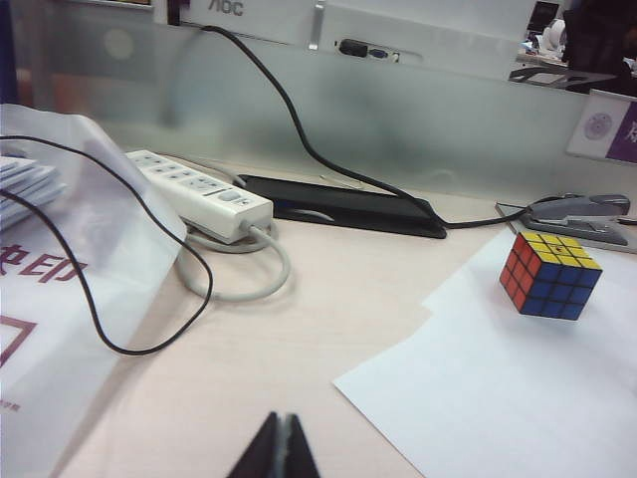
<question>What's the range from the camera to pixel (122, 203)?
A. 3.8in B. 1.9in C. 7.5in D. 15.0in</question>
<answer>D</answer>
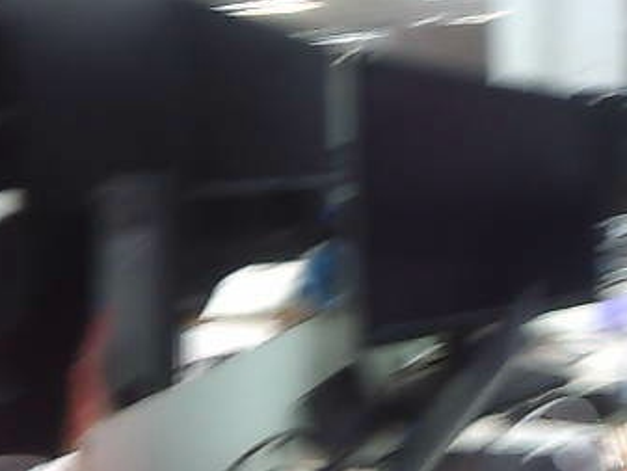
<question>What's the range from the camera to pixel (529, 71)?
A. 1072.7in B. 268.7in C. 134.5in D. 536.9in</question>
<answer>C</answer>
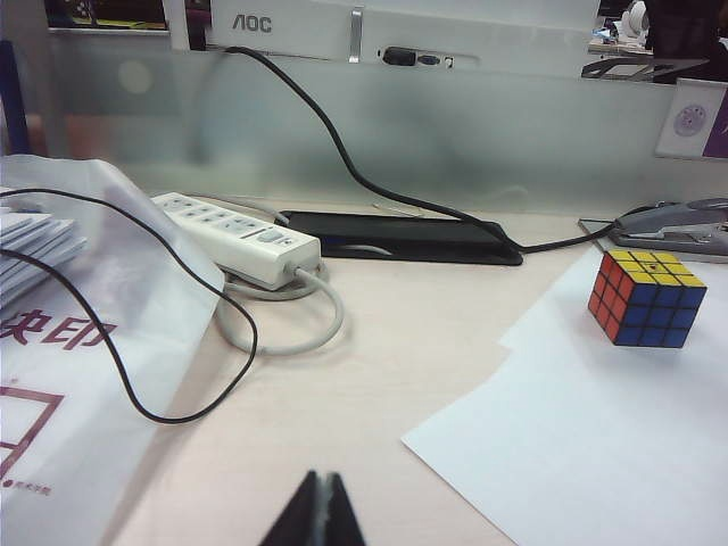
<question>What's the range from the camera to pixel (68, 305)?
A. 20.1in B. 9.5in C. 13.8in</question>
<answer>C</answer>
